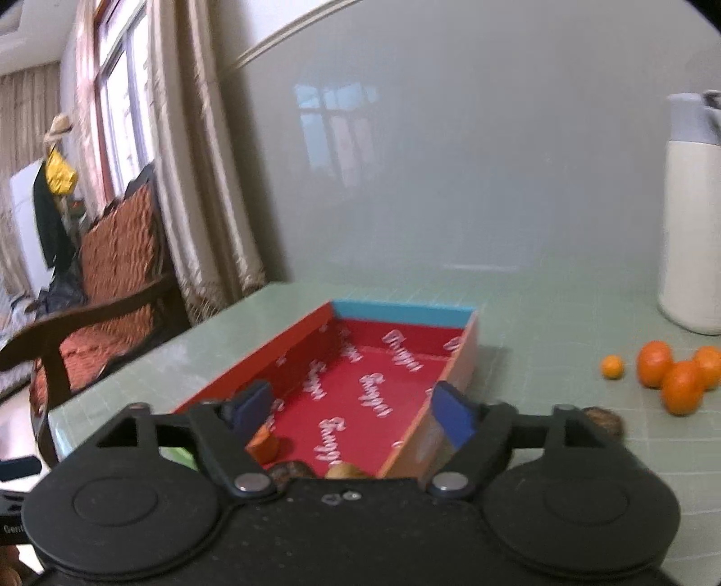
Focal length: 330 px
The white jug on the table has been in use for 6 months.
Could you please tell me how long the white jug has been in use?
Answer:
The white jug has been in use for 6 months.
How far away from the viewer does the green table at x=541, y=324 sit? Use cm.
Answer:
roughly 33.8 cm
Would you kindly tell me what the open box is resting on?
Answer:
The pale green table.
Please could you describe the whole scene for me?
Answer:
A black gripper with blue pads reaches toward a pale green table in an indoor room. On the table are an open box with a few items inside, several round orange fruits, a dark brown object and a white jug with a grey top. To the left are a wooden chair with a reddish-brown back, long curtains and a bright window.
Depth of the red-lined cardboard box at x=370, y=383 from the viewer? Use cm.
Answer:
roughly 30.9 cm
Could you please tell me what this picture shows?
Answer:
It shows a black gripper in front of a pale green table that holds an open box with a red interior, some small orange fruits and a white jug.
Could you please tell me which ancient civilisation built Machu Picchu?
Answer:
The Inca.
